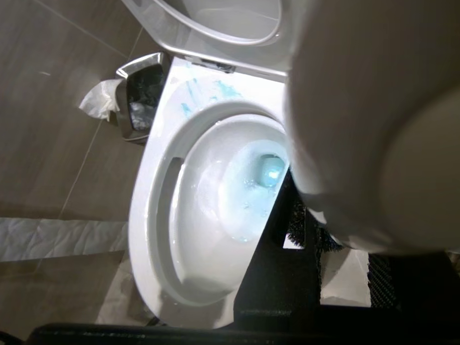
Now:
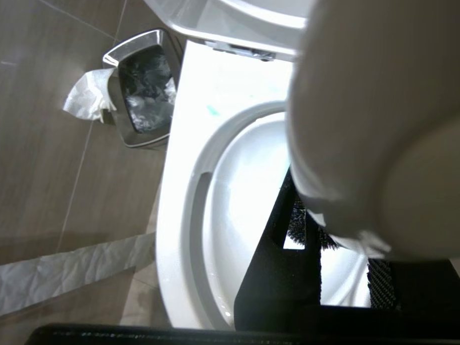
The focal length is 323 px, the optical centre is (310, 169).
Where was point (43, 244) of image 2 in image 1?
[45, 217]
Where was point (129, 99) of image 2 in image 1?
[132, 104]
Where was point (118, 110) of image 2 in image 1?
[121, 111]
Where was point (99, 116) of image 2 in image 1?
[106, 116]
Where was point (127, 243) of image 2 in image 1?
[115, 226]
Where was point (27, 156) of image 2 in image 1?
[45, 140]
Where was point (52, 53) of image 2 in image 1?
[77, 64]
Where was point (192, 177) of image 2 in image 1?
[164, 160]
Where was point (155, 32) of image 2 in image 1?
[157, 54]
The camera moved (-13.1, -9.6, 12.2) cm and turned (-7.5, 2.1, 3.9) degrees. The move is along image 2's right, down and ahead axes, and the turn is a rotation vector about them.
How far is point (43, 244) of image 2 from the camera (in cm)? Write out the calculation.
In image 1: (45, 217)
Lens distortion: too large to triangulate
Depth by eye ≈ 67.4 cm
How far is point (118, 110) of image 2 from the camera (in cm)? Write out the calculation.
In image 1: (121, 111)
Lens distortion: small
With the camera's turn undone = (121, 111) rotated by (7.5, -2.1, -3.9) degrees = (93, 79)
Disparity in y = 79 - 110 = -31 px
Pixels from centre = 79 - 169 = -90 px
Depth = (focal length * move down - pixels from centre * move ahead) / disparity = (323 * (-9.6) - (-90) * 12.2) / (-31) = (-3100.8 - (-1098)) / (-31) = -2002.8 / (-31) = 64.6 cm
